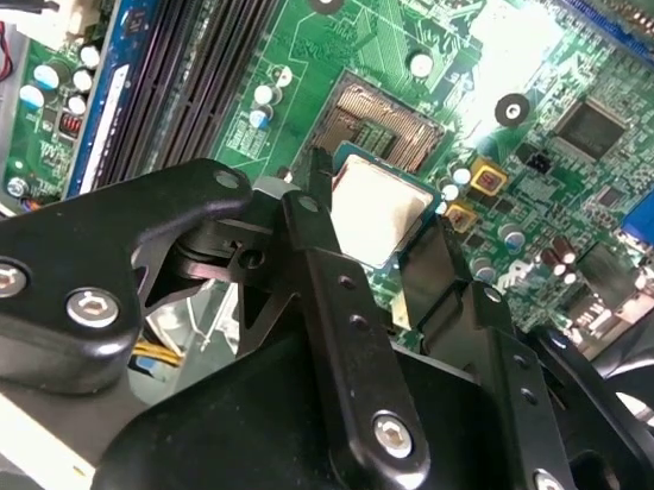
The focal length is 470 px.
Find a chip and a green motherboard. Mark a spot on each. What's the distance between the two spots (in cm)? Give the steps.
Chip: at (586, 127), depth ≈ 16.6 cm
Green motherboard: at (357, 19), depth ≈ 15.2 cm
Offset across the image ≈ 8.8 cm
Depth offset = 16.6 - 15.2 = 1.4 cm
Distance = √(offset across the image² + depth offset²) = √(8.8² + 1.4²) = 8.9 cm
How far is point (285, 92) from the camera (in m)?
0.164
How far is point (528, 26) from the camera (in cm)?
15.2
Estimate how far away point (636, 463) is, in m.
0.092
